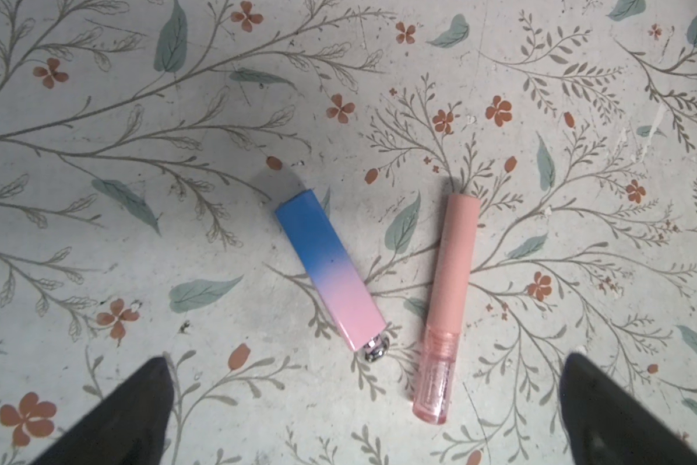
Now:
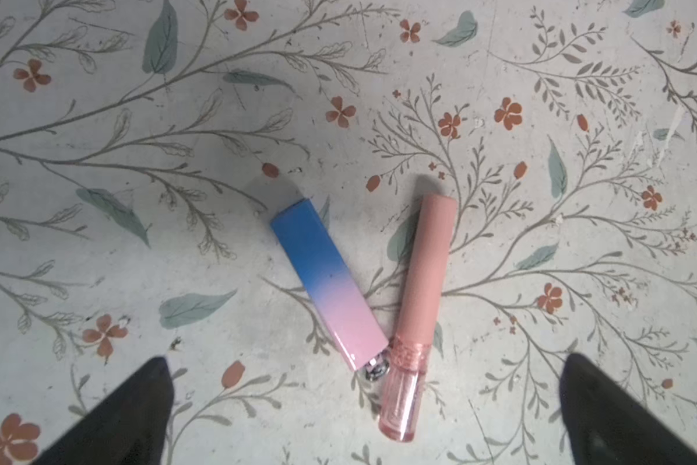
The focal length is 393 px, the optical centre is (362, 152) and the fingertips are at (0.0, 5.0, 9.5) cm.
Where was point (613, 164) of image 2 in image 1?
[598, 159]
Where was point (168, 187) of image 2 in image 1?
[178, 178]
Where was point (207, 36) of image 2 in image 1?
[215, 37]
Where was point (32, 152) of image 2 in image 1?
[51, 145]
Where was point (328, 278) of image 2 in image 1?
[330, 265]
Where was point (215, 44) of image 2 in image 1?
[222, 45]
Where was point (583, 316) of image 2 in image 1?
[571, 303]
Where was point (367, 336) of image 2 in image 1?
[367, 320]
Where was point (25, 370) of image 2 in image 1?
[42, 351]
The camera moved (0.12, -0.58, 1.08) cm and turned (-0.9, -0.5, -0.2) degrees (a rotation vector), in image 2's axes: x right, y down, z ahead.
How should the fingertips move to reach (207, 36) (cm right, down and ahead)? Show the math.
Same point in image 1: (215, 37)
Lens distortion: small
With the camera's turn undone = (215, 37) rotated by (0.9, 0.5, 0.2) degrees = (219, 30)
Disparity in x = 219 - 207 = 12 px
Pixels from centre = 219 - 362 = -143 px
Depth = (focal length * move right - pixels from centre * move ahead) / disparity = (393 * 0.12 - (-143) * 1.08) / 12 = (47.16 - (-154.44)) / 12 = 201.6 / 12 = 16.8 cm
Right of the camera ~ -6.6 cm
Down from the camera ~ -4.7 cm
From the fingertips = (right, down, depth) - fingertips = (-6.6, -4.7, 16.8) - (0.0, 5.0, 9.5) = (-6.6, -9.7, 7.3) cm
Would closing now pinch that exact spot? no
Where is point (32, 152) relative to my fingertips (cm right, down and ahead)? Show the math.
Same point in image 1: (51, 145)
Lens distortion: small
With the camera's turn undone = (51, 145) rotated by (0.9, 0.5, 0.2) degrees = (56, 138)
Disparity in x = 56 - 32 = 24 px
Pixels from centre = 56 - 362 = -306 px
Depth = (focal length * move right - pixels from centre * move ahead) / disparity = (393 * 0.12 - (-306) * 1.08) / 24 = (47.16 - (-330.48)) / 24 = 377.64 / 24 = 15.7 cm
Right of the camera = (x - centre x) * depth / focal length = (32 - 362) * 15.7 / 393 = -13.2 cm
Down from the camera = (y - centre y) * depth / focal length = (152 - 152) * 15.7 / 393 = 0.0 cm
From the fingertips = (right, down, depth) - fingertips = (-13.2, 0.0, 15.7) - (0.0, 5.0, 9.5) = (-13.2, -5.0, 6.2) cm
Would closing now pinch that exact spot? no
